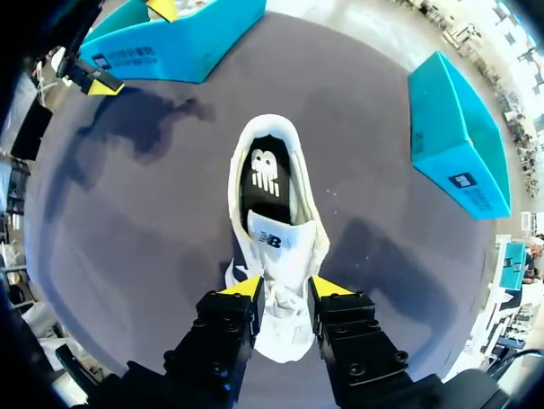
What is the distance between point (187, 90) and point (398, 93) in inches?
17.24

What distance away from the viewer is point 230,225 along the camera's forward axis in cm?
24.3

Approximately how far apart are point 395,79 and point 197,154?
0.47 meters

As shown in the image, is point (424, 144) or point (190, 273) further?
point (424, 144)

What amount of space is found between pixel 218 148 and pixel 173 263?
17.2 centimetres

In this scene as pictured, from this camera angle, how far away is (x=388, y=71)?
1.031 ft

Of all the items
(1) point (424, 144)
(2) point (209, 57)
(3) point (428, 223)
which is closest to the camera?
(2) point (209, 57)

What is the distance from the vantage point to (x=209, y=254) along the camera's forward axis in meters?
0.24

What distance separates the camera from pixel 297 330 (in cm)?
17.2

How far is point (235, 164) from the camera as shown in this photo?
167 mm

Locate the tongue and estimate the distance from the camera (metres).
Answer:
[273,239], 0.132 metres

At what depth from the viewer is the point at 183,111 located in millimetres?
251

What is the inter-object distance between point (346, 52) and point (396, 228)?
39.7 centimetres

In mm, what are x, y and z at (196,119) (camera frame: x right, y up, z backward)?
(-118, 130, -253)

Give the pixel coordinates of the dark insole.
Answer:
(264, 179)

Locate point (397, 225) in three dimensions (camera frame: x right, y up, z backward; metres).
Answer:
(0.211, -0.035, -0.269)

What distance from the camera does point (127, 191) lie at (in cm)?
23.0

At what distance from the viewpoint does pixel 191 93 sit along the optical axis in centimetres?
25.6

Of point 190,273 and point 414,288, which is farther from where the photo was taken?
point 414,288
